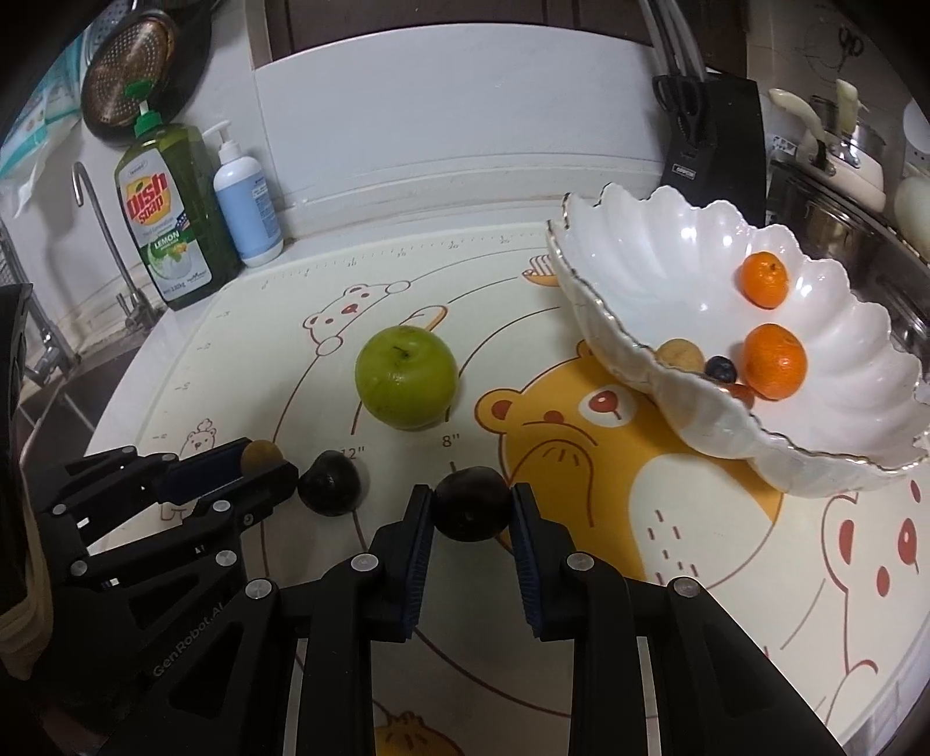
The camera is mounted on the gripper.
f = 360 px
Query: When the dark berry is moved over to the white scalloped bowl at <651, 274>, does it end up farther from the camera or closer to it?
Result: Farther.
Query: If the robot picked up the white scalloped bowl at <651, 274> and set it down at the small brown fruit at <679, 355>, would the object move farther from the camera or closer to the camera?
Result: Closer.
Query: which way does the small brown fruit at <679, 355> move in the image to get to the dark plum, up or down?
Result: Down.
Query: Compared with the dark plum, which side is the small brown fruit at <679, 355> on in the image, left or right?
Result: Right.
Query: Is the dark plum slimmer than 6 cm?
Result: Yes.
